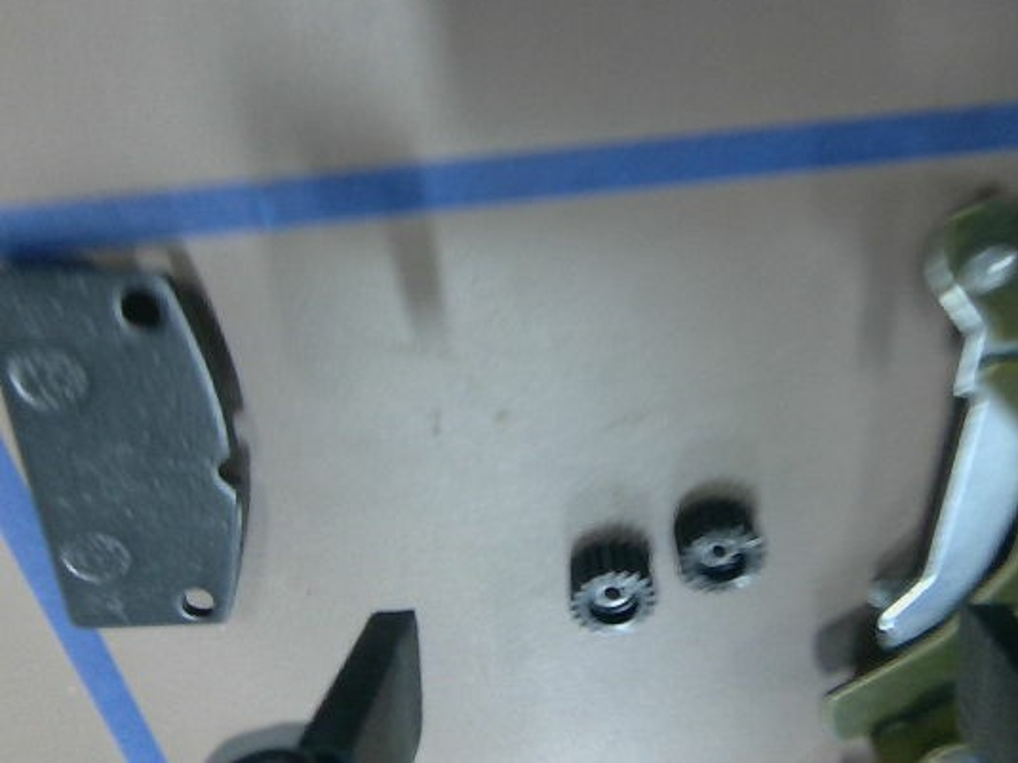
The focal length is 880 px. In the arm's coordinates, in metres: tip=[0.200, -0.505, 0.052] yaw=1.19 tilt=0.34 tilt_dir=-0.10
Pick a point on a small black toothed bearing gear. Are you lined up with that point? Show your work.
Small black toothed bearing gear: pixel (611, 571)
Going straight down, the gripper lands at: (645, 461)
Offset right in the image ~ -0.009 m
Offset up in the image ~ -0.027 m
Image right, in the arm's axes = (cos(yaw), sin(yaw)) = (cos(1.19), sin(1.19)) = (0.372, 0.928)
Image up, in the arm's axes = (-sin(yaw), cos(yaw)) = (-0.928, 0.372)
Move = offset right * image right + offset up * image up = -0.009 * (0.372, 0.928) + (-0.027) * (-0.928, 0.372) = (0.022, -0.018) m
Target = tip + move = (0.200, -0.505) + (0.022, -0.018) = (0.222, -0.523) m
Distance to move = sqrt(0.022**2 + (-0.018)**2) = 0.028 m
Lined up (within 0.02 m)? 0.028 >= 0.02, so no
